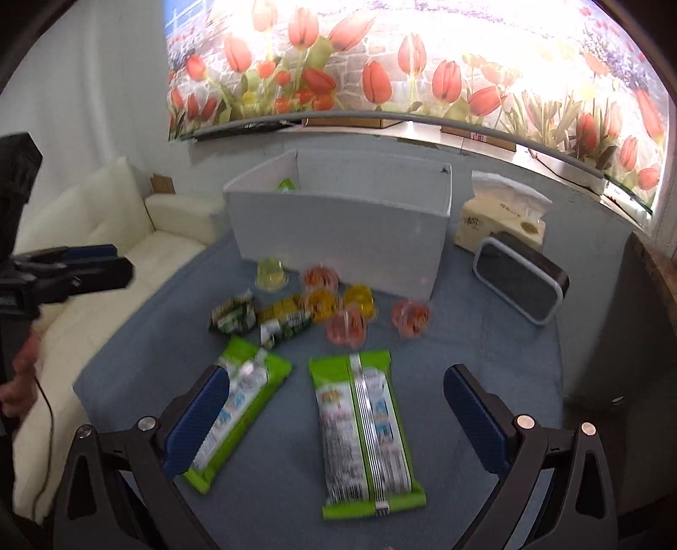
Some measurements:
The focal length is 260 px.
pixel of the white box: (339, 237)
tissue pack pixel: (499, 216)
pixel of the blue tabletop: (487, 347)
